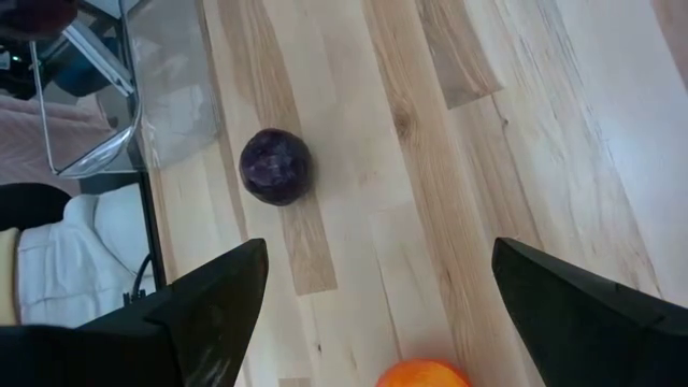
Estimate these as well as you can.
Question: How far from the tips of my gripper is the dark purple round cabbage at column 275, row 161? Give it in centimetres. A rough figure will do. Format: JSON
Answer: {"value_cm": 19}

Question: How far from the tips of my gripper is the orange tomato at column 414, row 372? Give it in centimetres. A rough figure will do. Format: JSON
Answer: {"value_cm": 16}

